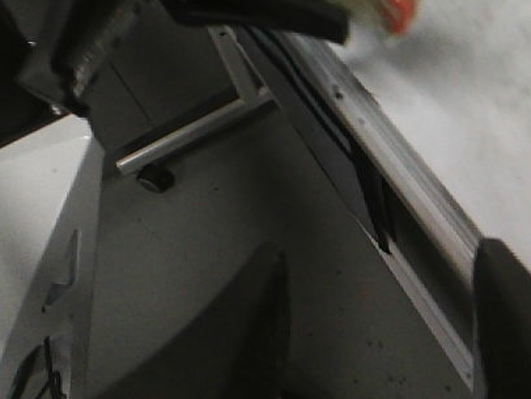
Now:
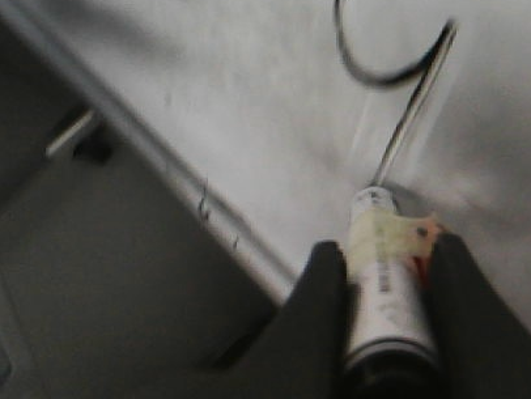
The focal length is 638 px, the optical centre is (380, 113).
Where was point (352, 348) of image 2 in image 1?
on the gripper
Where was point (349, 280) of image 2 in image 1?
on the gripper
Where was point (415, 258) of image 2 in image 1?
on the gripper
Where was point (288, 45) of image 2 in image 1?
out of view
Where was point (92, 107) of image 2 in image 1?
out of view
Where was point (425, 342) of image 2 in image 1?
on the gripper
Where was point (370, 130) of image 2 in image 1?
out of view
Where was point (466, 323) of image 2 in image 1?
on the gripper
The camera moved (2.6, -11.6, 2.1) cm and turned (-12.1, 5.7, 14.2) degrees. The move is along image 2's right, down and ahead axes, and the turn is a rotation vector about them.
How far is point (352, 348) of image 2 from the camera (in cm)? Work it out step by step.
In image 1: it moves with the camera, so can't triangulate
Depth: about 8.1 cm
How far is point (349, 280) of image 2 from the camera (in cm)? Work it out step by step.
In image 1: it moves with the camera, so can't triangulate
Depth: about 9.8 cm
